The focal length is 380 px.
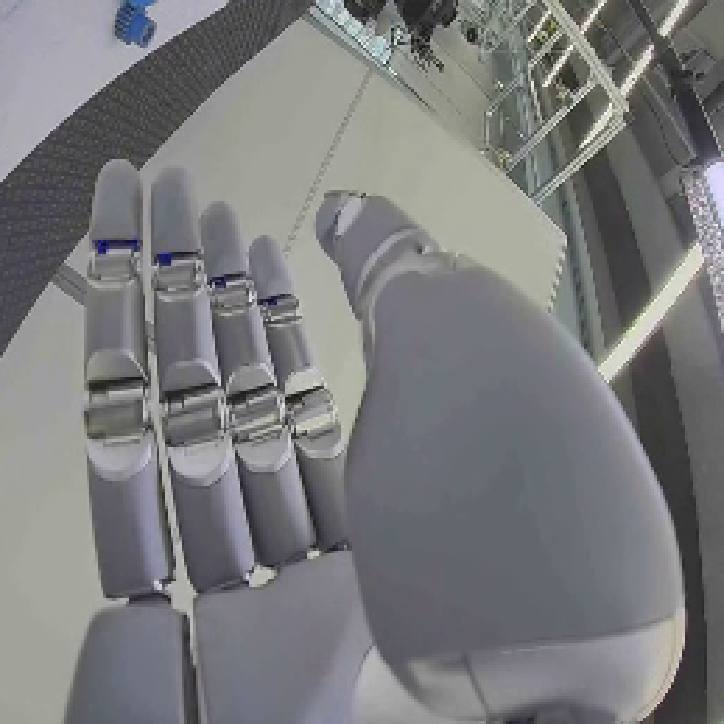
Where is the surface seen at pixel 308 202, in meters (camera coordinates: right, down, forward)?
(-0.144, -0.337, 0.965)

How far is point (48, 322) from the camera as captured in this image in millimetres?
742

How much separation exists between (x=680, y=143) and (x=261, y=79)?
220.1 cm

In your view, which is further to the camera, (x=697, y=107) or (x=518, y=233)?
(x=518, y=233)

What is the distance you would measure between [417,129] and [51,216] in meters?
0.973

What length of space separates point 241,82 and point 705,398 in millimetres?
2161

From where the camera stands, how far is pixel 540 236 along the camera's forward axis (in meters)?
1.152

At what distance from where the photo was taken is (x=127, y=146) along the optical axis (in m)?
0.278

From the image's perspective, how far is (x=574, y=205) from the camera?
6.565ft

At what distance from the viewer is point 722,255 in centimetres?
40.8

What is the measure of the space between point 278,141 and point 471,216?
0.589m

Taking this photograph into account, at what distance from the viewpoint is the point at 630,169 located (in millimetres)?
1884

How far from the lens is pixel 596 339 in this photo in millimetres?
1807

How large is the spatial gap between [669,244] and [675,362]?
1.774 ft

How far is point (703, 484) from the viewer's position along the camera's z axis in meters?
1.298

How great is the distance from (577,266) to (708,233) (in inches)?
67.51

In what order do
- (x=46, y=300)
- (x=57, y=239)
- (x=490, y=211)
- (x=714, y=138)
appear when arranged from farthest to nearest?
(x=490, y=211)
(x=46, y=300)
(x=714, y=138)
(x=57, y=239)

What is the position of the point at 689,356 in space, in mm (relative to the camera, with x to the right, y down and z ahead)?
(1638, 14, 1465)

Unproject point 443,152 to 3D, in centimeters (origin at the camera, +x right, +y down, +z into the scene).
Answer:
(23.4, -48.8, 101.5)

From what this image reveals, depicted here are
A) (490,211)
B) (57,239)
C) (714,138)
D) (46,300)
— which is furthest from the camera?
(490,211)

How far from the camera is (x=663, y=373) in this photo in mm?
1584

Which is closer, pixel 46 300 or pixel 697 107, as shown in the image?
pixel 697 107

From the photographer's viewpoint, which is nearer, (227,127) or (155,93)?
(155,93)
